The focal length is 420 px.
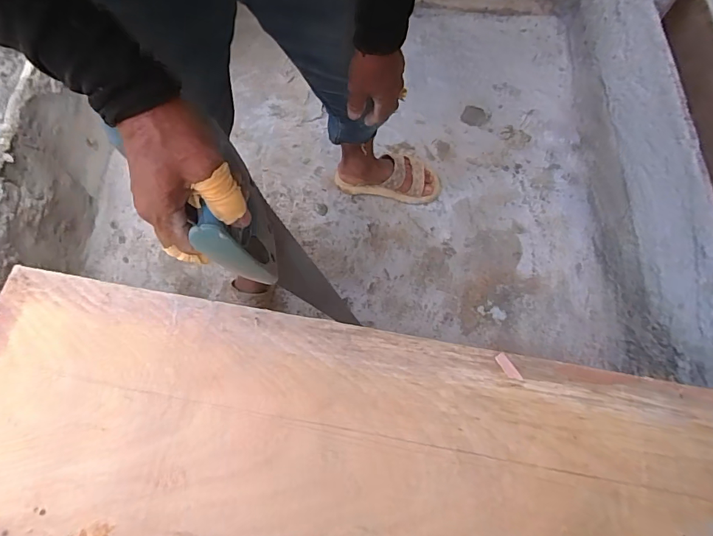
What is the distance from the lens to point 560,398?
60.8cm

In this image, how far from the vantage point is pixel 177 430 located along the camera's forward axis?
0.581 metres

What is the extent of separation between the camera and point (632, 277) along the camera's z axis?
0.976m

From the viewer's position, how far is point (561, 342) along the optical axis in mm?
1003

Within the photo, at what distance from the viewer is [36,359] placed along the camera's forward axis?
0.617 m

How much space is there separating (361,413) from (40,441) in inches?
17.29

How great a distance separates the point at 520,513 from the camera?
21.88 inches

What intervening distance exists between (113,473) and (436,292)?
747 millimetres

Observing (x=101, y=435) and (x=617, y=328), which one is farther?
(x=617, y=328)

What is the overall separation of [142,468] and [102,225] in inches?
28.90

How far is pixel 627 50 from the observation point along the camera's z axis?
1099 mm

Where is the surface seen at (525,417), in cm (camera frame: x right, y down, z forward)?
(23.9, 21.2, 60.0)

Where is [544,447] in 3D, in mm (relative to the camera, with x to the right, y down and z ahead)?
(259, 248, 584)

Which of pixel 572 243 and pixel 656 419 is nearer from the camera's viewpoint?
pixel 656 419

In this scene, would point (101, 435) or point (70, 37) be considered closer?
point (70, 37)

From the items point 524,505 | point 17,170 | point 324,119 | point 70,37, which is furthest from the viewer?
point 324,119

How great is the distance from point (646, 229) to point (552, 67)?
717 mm

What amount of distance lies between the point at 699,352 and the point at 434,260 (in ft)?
1.839

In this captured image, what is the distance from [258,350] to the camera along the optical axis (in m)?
0.627

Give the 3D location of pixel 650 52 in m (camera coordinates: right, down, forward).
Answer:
(0.722, -0.530, 1.041)

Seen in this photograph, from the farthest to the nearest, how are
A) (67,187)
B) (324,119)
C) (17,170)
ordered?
(324,119) → (67,187) → (17,170)

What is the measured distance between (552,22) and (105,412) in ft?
5.512

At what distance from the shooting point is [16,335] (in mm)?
628
